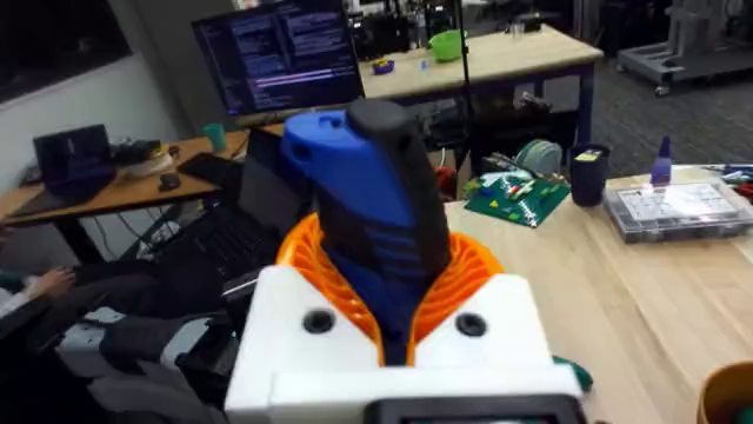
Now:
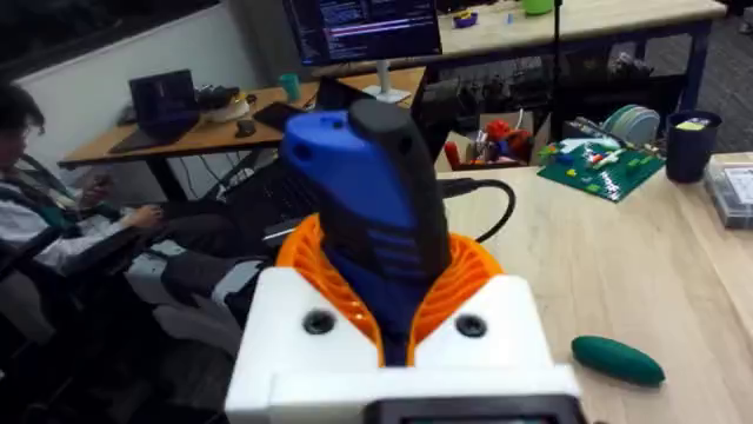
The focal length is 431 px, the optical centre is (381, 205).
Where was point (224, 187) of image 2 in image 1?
[145, 244]
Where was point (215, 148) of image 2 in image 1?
[137, 205]
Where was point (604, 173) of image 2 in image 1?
[521, 203]
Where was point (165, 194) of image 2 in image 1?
[77, 258]
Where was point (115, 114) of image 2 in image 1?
[15, 176]
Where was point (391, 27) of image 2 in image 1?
[315, 77]
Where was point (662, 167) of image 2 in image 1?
[569, 194]
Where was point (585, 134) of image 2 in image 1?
[501, 168]
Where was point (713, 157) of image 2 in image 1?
[607, 182]
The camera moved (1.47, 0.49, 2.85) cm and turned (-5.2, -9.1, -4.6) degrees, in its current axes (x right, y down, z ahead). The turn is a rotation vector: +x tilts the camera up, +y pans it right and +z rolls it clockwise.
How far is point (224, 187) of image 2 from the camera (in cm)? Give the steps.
Match in image 1: (145, 244)
Lens distortion: small
With the camera's turn undone = (145, 244) rotated by (5.2, 9.1, 4.6) degrees = (227, 188)
Shift in x = 227 - 224 = 3 px, too small to triangulate
Depth by eye ≈ 311.2 cm
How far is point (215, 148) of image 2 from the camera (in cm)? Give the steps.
Match in image 1: (137, 205)
Lens distortion: small
With the camera's turn undone = (137, 205) rotated by (5.2, 9.1, 4.6) degrees = (222, 151)
Shift in x = 222 - 215 = 7 px, too small to triangulate
Depth by eye ≈ 166.1 cm
